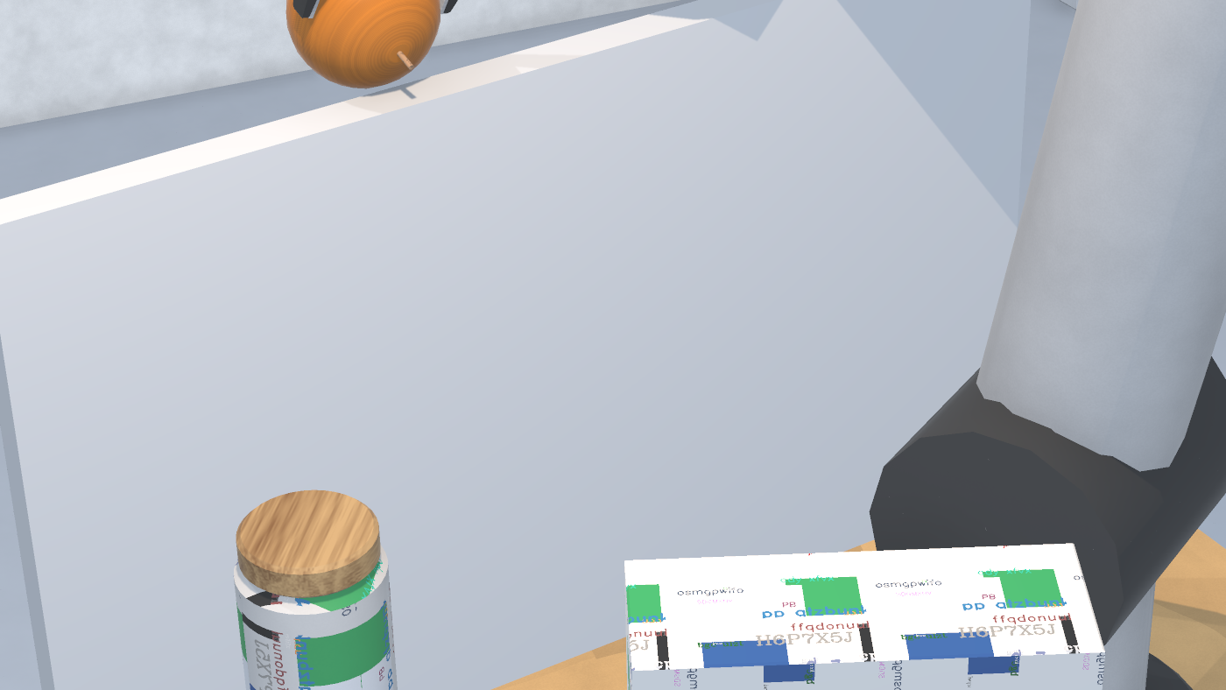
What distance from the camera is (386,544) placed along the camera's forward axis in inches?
54.27

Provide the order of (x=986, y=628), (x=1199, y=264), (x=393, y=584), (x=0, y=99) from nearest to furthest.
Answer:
1. (x=986, y=628)
2. (x=1199, y=264)
3. (x=393, y=584)
4. (x=0, y=99)

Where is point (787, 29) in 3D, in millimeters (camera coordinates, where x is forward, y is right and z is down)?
(1366, 81, -146)

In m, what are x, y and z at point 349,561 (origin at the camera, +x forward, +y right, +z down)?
(1.176, -0.105, 0.087)

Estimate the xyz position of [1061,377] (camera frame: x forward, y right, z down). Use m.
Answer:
(1.113, 0.170, 0.012)

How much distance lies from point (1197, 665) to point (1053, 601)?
0.356 meters

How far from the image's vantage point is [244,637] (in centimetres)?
120.3

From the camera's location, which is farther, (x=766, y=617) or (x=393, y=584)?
(x=393, y=584)

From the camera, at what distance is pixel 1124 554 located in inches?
44.11

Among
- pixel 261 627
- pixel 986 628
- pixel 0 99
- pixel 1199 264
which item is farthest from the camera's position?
pixel 0 99

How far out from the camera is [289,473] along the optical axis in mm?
1328

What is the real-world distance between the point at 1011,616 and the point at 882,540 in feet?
0.588

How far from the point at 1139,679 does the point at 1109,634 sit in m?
0.088

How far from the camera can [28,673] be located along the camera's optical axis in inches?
109.49

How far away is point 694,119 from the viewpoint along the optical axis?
53.58 inches

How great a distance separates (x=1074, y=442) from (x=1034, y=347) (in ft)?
0.137

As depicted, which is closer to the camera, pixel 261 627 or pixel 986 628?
pixel 986 628

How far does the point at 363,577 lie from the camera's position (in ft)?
3.888

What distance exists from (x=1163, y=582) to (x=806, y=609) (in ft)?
1.419

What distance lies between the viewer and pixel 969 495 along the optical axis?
1141 mm

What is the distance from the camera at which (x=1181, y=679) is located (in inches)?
50.22

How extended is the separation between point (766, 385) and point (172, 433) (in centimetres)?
32.4
